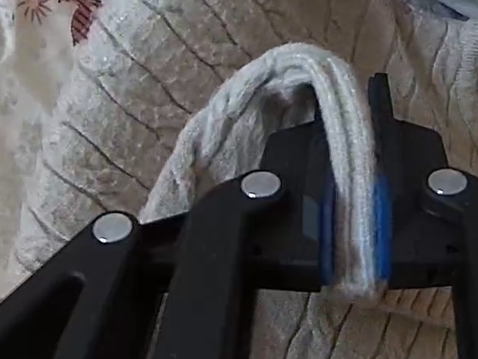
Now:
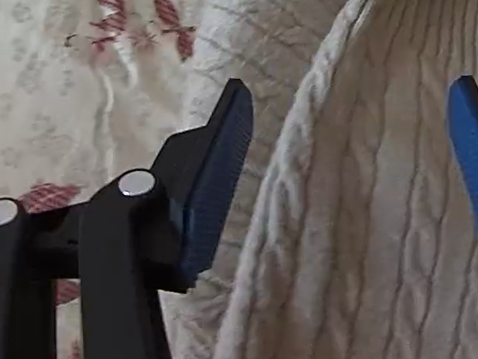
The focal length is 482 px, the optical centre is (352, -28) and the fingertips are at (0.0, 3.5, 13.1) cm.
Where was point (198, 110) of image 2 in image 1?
[73, 120]
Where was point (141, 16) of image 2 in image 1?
out of view
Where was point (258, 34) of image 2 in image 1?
[173, 41]
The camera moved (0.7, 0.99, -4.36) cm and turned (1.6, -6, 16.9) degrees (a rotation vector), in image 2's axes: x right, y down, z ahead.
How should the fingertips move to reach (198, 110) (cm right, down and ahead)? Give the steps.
Match in image 1: (73, 120)
Lens distortion: too large to triangulate
Depth by eye ≈ 14.3 cm
Right of the camera ≈ -4.9 cm
Down from the camera ≈ 4.3 cm
From the fingertips = (right, down, depth) - fingertips = (-4.9, 4.3, 14.3) - (0.0, 3.5, 13.1) = (-4.9, 0.8, 1.2) cm
Between the fingers? maybe
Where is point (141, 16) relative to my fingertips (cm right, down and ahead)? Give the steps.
Match in image 1: out of view, so can't triangulate
Depth by eye ≈ 16.4 cm
Right of the camera ≈ -7.8 cm
Down from the camera ≈ 1.6 cm
From the fingertips = (right, down, depth) - fingertips = (-7.8, 1.6, 16.4) - (0.0, 3.5, 13.1) = (-7.8, -1.9, 3.3) cm
Between the fingers? no
